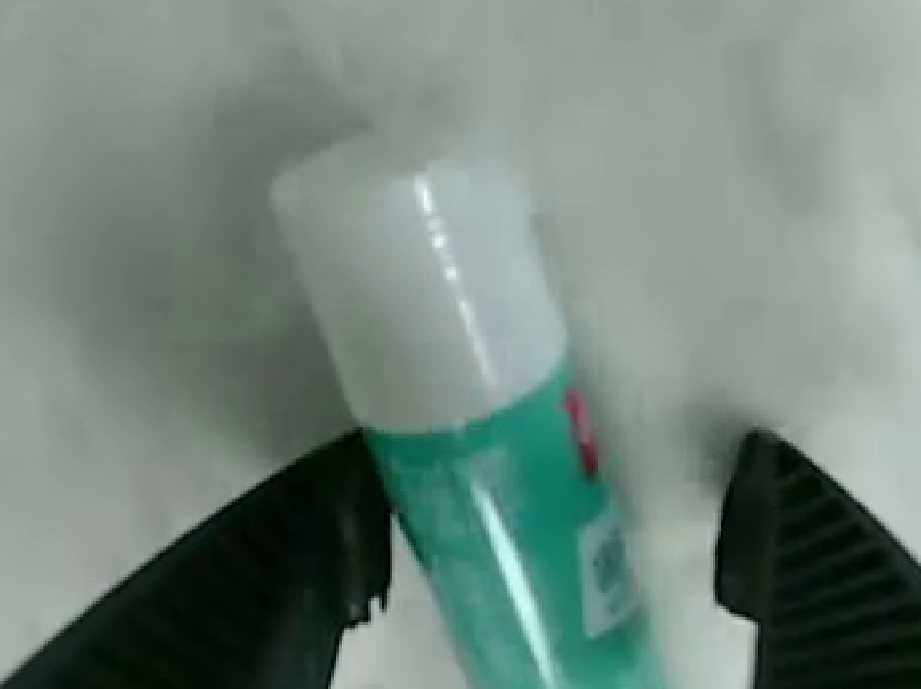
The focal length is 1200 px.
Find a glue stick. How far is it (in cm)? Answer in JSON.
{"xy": [407, 225], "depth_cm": 11.9}
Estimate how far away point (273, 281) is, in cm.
13.6
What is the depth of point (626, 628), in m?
0.142
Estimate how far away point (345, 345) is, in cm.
12.7
